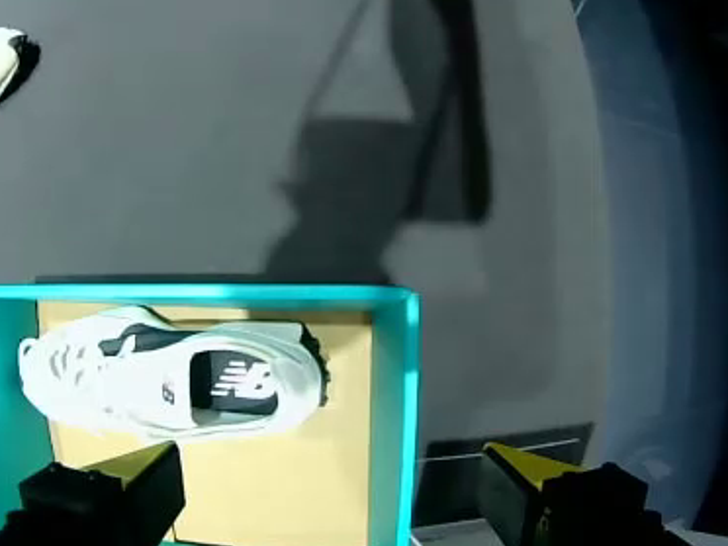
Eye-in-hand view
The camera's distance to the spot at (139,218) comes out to 36.4 cm.
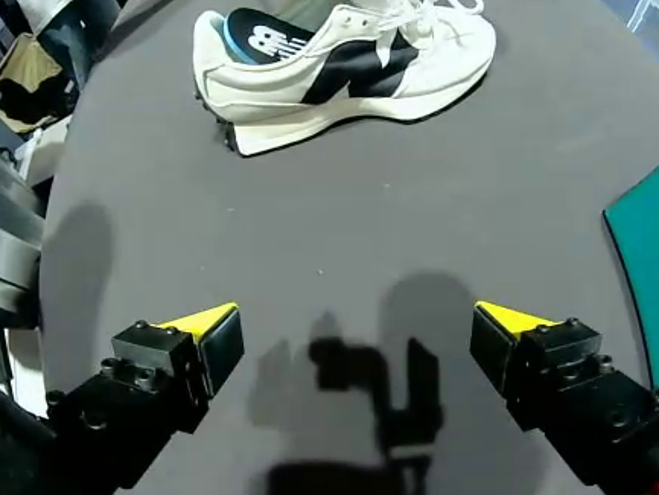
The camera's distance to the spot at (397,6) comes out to 18.9 cm.
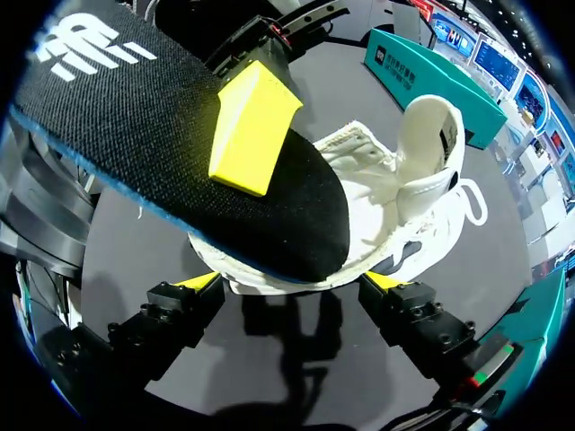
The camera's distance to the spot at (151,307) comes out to 5.5 cm.
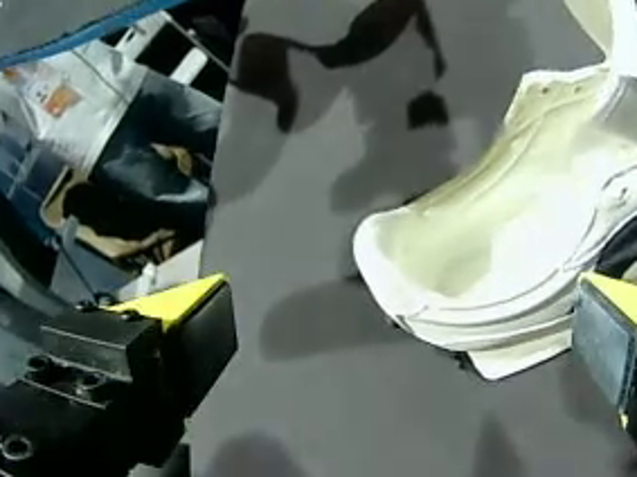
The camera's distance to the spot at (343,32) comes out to 55.9 cm.
